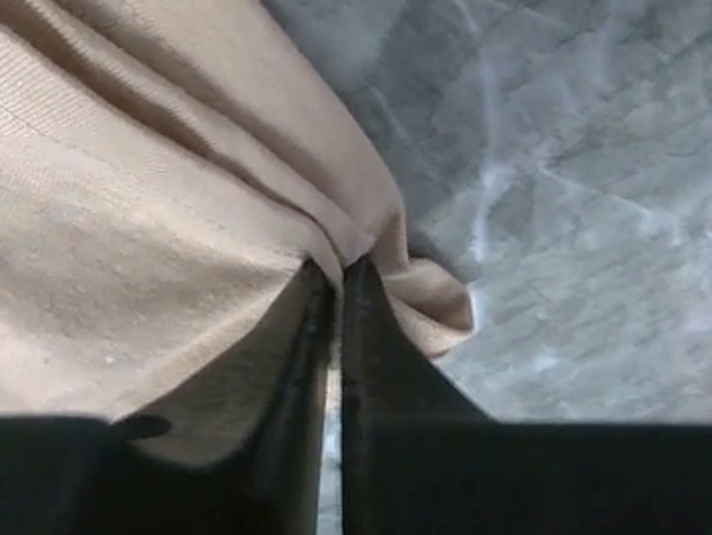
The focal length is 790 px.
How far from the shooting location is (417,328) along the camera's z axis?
16.3 centimetres

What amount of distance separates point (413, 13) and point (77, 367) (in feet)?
0.360

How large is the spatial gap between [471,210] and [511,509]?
0.363ft

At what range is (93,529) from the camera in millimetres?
33

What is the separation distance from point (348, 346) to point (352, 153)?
32 mm

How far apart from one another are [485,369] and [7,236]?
113 millimetres

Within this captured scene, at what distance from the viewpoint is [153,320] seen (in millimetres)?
154

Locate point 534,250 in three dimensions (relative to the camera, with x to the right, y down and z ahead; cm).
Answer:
(3.4, -0.3, 15.3)

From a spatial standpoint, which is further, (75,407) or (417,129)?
(75,407)

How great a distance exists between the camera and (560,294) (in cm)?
16.7

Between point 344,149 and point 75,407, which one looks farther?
point 75,407

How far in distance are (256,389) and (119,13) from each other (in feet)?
0.160

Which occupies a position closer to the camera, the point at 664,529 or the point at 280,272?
the point at 664,529

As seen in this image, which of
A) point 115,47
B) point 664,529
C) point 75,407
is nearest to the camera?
point 664,529

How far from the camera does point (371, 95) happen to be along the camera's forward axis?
4.54 inches

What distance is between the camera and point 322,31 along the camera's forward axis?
10.5cm

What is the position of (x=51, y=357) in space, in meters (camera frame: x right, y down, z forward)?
(-0.063, 0.018, 0.166)

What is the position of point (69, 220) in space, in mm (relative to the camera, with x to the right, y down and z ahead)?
(-46, -8, 128)

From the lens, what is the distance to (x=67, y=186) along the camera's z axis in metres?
0.121

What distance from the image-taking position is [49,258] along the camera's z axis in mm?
137

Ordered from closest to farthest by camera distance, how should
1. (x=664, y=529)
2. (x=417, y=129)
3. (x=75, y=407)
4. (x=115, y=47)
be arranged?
(x=664, y=529)
(x=115, y=47)
(x=417, y=129)
(x=75, y=407)

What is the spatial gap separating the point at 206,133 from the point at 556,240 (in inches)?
2.83

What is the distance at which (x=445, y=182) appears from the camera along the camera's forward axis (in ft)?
0.438
